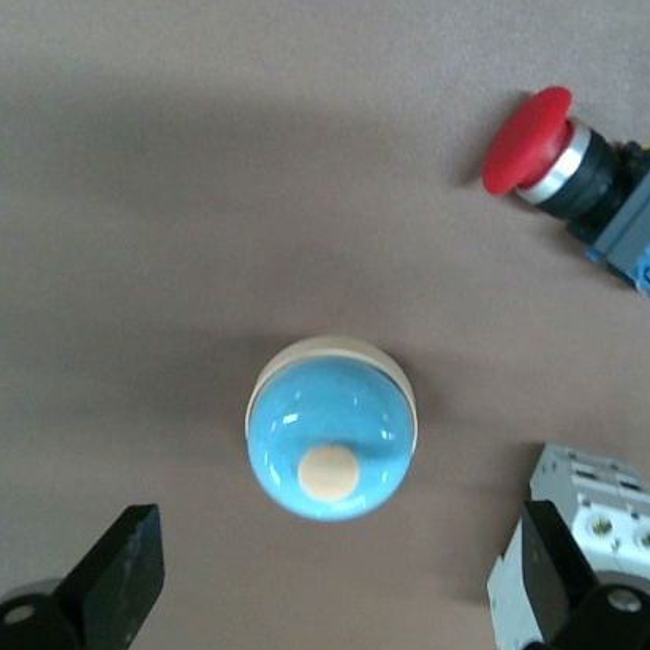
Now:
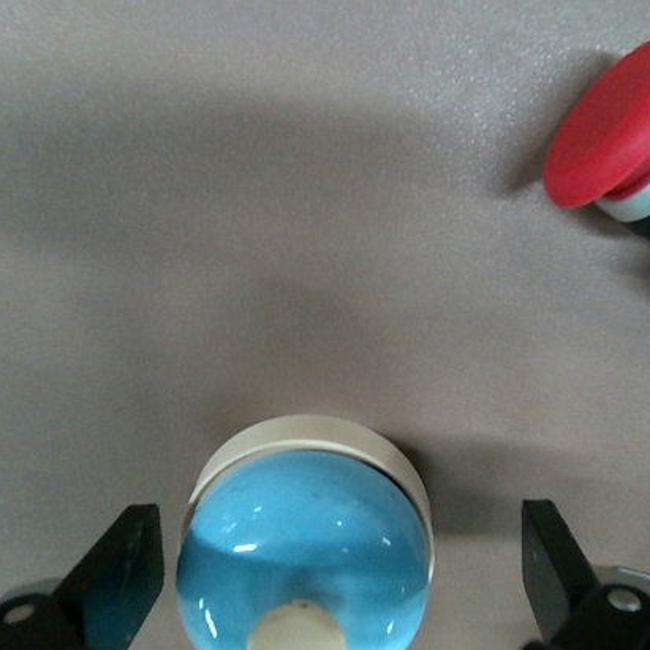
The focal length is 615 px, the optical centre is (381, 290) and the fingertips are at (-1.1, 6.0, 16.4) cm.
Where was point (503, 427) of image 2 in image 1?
[464, 344]
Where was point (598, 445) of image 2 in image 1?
[530, 356]
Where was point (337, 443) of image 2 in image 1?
[352, 353]
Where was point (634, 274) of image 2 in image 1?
[549, 238]
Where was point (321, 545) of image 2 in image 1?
[342, 414]
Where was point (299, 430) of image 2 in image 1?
[326, 344]
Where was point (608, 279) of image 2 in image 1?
[531, 241]
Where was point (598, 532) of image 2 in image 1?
[532, 418]
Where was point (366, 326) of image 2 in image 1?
[368, 274]
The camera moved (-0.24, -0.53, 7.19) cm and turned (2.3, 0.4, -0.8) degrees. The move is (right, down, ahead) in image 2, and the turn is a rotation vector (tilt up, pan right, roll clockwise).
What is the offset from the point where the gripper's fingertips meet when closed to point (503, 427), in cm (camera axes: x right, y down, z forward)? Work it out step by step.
Match in image 1: (464, 344)
Lens distortion: small
Without the rotation = (464, 344) rotated by (-2.3, -0.4, 0.8) degrees = (459, 370)
Shift in y = 370 - 427 = -57 px
Pixels from centre = 370 - 290 = 80 px
Depth = (focal length · move down - pixels from centre · move ahead) / shift = (615 · (-0.53) - 80 · 7.19) / (-57) = (-325.95 - 575.2) / (-57) = -901.15 / (-57) = 15.8 cm
Right of the camera = (x - centre x) · depth / focal length = (503 - 381) · 15.8 / 615 = 3.1 cm
Down from the camera = (y - centre y) · depth / focal length = (427 - 290) · 15.8 / 615 = 3.5 cm
Offset = (right, down, depth) - fingertips = (3.1, 3.5, 15.8) - (-1.1, 6.0, 16.4) = (4.2, -2.5, -0.6) cm
Would the fingertips close on that exact spot? no
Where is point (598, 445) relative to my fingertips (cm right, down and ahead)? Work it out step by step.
Match in image 1: (530, 356)
Lens distortion: small
Without the rotation = (530, 356) rotated by (-2.3, -0.4, 0.8) degrees = (525, 383)
Shift in x = 525 - 598 = -73 px
Pixels from centre = 525 - 381 = 144 px
Depth = (focal length · move right - pixels from centre · move ahead) / shift = (615 · (-0.24) - 144 · 7.19) / (-73) = (-147.6 - 1035.36) / (-73) = -1182.96 / (-73) = 16.2 cm
Right of the camera = (x - centre x) · depth / focal length = (598 - 381) · 16.2 / 615 = 5.7 cm
Down from the camera = (y - centre y) · depth / focal length = (445 - 290) · 16.2 / 615 = 4.1 cm
Offset = (right, down, depth) - fingertips = (5.7, 4.1, 16.2) - (-1.1, 6.0, 16.4) = (6.8, -1.9, -0.2) cm
Would the fingertips close on that exact spot? no
